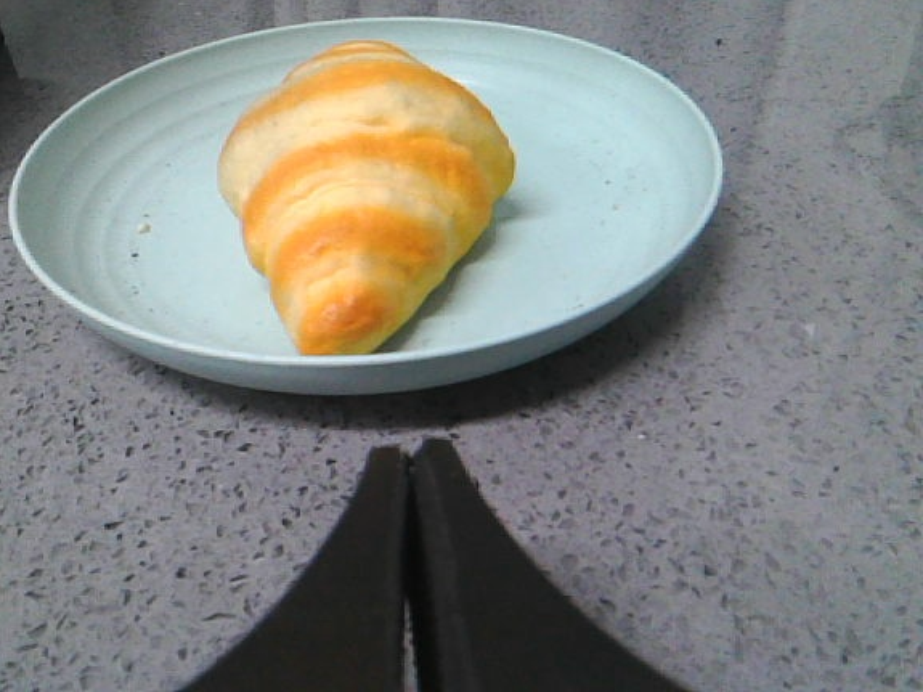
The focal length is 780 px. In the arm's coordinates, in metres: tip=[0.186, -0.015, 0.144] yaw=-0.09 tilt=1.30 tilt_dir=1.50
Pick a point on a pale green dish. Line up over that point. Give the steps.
Pale green dish: at (604, 164)
Going straight down, the gripper lands at: (435, 646)
Offset right in the image: about 0.062 m
Offset up in the image: about 0.158 m
Image right, in the arm's axes = (cos(yaw), sin(yaw)) = (cos(-0.09), sin(-0.09)) = (0.996, -0.090)
Image up, in the arm's axes = (-sin(yaw), cos(yaw)) = (0.090, 0.996)
Move = offset right * image right + offset up * image up = 0.062 * (0.996, -0.090) + 0.158 * (0.090, 0.996) = (0.076, 0.152) m
Target = tip + move = (0.186, -0.015) + (0.076, 0.152) = (0.262, 0.137) m
Distance to move = sqrt(0.076^2 + 0.152^2) = 0.170 m
Lined up already (within 0.02 m)? 0.170 >= 0.02, so no
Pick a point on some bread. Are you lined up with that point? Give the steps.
Bread: at (363, 187)
Going straight down, the gripper lands at: (435, 646)
Offset right in the image: about -0.013 m
Offset up in the image: about 0.096 m
Image right, in the arm's axes = (cos(yaw), sin(yaw)) = (cos(-0.09), sin(-0.09)) = (0.996, -0.090)
Image up, in the arm's axes = (-sin(yaw), cos(yaw)) = (0.090, 0.996)
Move = offset right * image right + offset up * image up = -0.013 * (0.996, -0.090) + 0.096 * (0.090, 0.996) = (-0.004, 0.097) m
Target = tip + move = (0.186, -0.015) + (-0.004, 0.097) = (0.182, 0.082) m
Distance to move = sqrt((-0.004)^2 + 0.097^2) = 0.097 m
Lined up (within 0.02 m)? 0.097 >= 0.02, so no
